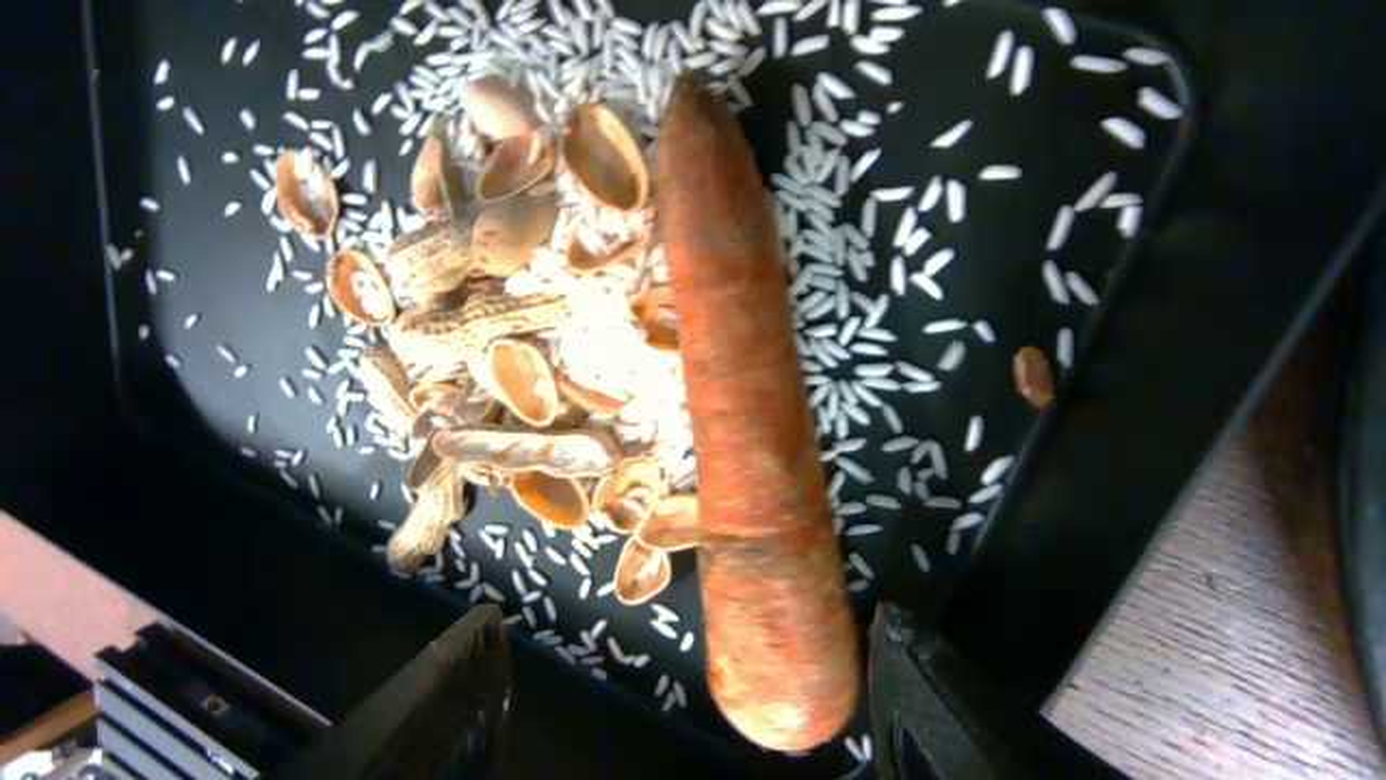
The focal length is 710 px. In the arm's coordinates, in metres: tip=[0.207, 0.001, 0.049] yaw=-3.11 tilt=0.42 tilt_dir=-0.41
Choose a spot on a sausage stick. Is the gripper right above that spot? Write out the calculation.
Sausage stick: at (782, 635)
Going straight down, the gripper lands at: (760, 535)
Offset right in the image ≈ 0.005 m
Offset up in the image ≈ -0.018 m
Image right, in the arm's axes = (cos(yaw), sin(yaw)) = (cos(-3.11), sin(-3.11)) = (-1.000, -0.032)
Image up, in the arm's axes = (-sin(yaw), cos(yaw)) = (0.032, -1.000)
Move = offset right × image right + offset up × image up = 0.005 × (-1.000, -0.032) + (-0.018) × (0.032, -1.000) = (-0.006, 0.018) m
New position = tip + move = (0.207, 0.001) + (-0.006, 0.018) = (0.201, 0.019) m
Length of the move = √((-0.006)² + 0.018²) = 0.019 m
Lined up (within 0.02 m)? 0.019 < 0.02, so yes
